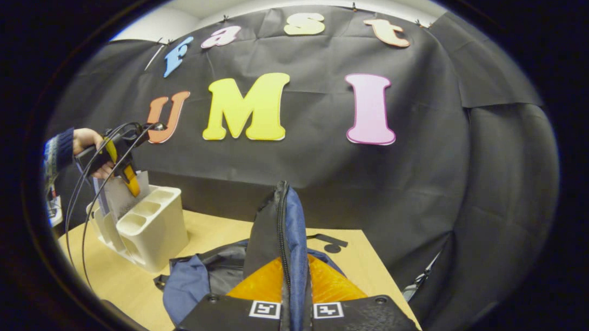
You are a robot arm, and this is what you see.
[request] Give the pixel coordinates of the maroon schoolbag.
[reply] I can't spot any maroon schoolbag.
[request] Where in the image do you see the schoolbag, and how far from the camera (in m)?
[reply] (286, 236), 0.125 metres
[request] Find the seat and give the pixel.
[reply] I can't see the seat here.
